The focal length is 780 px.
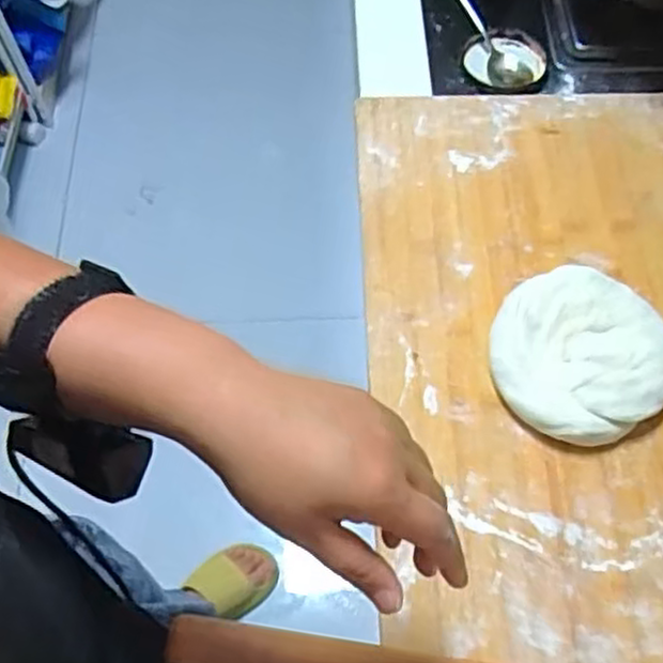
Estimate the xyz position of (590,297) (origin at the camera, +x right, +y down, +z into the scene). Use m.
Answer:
(0.204, -0.026, 0.590)

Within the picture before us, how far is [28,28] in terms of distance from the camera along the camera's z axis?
1.608 m

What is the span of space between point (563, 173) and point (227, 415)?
465mm

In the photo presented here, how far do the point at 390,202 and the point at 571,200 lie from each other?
0.159 m

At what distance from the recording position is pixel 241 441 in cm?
33.0

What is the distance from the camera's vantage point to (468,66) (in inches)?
30.39

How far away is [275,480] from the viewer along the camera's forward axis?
0.327 m

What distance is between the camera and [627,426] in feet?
1.811

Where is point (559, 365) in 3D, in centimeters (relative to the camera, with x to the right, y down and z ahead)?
(17.4, 2.5, 57.3)

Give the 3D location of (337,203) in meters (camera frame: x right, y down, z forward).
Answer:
(0.030, -0.400, 2.450)

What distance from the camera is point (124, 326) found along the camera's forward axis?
35.4cm

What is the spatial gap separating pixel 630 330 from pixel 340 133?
6.186 feet

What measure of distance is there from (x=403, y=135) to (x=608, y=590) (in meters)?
0.428

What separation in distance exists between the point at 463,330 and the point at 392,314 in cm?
5.9

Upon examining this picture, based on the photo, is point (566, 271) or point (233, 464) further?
point (566, 271)

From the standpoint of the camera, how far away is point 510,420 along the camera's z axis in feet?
1.903

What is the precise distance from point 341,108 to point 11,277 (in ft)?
6.767

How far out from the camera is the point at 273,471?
1.074 ft

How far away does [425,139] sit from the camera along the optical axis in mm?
715
